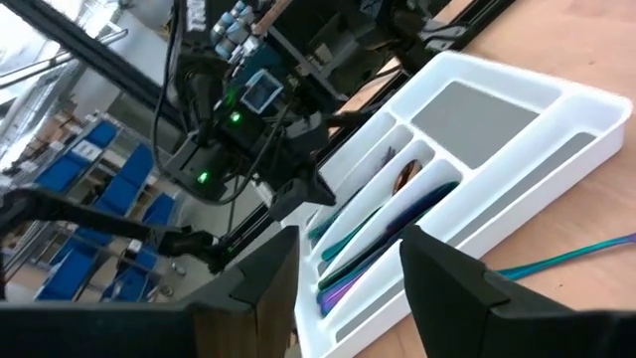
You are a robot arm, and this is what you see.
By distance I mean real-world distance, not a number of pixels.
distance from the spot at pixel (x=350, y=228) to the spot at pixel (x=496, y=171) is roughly 0.213 m
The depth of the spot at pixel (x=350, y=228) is 0.471 m.
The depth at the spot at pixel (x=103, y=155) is 3.645 m.
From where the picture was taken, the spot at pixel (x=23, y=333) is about 0.035 m away.
